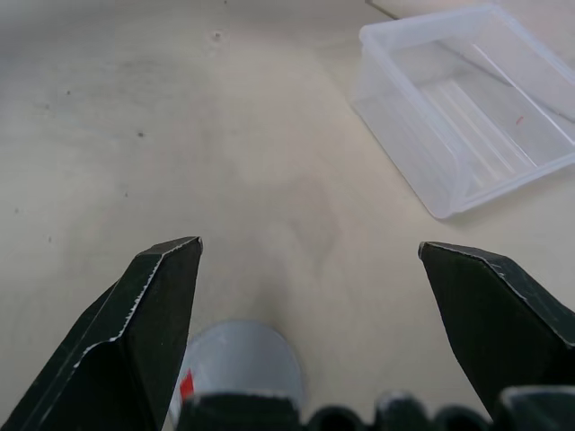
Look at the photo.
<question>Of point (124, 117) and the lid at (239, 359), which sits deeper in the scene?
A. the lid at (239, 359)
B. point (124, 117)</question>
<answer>B</answer>
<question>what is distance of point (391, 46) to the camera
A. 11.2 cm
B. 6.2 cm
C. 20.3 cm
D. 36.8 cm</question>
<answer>C</answer>
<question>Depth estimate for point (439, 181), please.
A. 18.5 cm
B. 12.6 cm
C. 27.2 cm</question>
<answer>A</answer>
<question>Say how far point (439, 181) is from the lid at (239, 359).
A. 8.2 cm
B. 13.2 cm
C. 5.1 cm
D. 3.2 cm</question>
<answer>B</answer>
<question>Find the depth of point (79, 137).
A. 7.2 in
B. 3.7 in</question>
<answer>A</answer>
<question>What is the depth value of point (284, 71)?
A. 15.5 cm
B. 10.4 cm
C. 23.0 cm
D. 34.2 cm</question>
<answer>C</answer>
